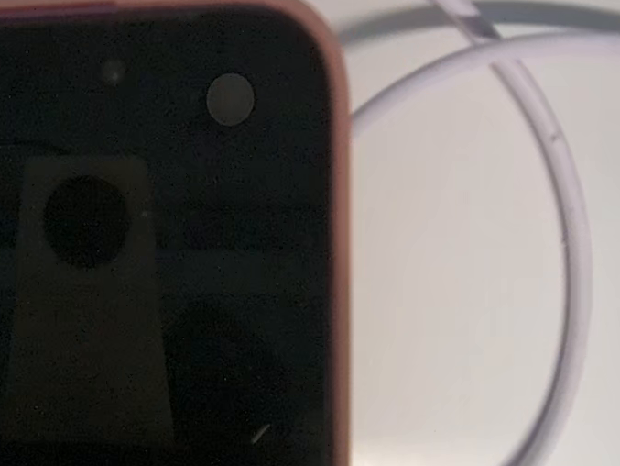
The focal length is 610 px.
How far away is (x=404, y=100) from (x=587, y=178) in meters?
0.046

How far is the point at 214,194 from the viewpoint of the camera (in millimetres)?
74

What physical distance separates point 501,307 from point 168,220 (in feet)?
0.358

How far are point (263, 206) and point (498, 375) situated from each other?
106 millimetres

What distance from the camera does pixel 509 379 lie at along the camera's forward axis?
165 mm

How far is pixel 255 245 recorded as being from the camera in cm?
7.5

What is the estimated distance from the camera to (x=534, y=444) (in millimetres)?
169

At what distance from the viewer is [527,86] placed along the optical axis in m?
0.161

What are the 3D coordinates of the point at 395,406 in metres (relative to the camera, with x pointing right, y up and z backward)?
(0.017, -0.038, -0.156)

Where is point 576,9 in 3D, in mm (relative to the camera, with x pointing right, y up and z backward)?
(53, 45, -166)

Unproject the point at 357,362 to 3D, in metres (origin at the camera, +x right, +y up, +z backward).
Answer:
(0.009, -0.028, -0.152)

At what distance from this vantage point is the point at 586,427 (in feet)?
0.569

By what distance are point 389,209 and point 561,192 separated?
3.9cm

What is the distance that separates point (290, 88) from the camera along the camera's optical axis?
0.076 metres

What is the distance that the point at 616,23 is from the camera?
169 millimetres

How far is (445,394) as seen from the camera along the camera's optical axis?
160 mm
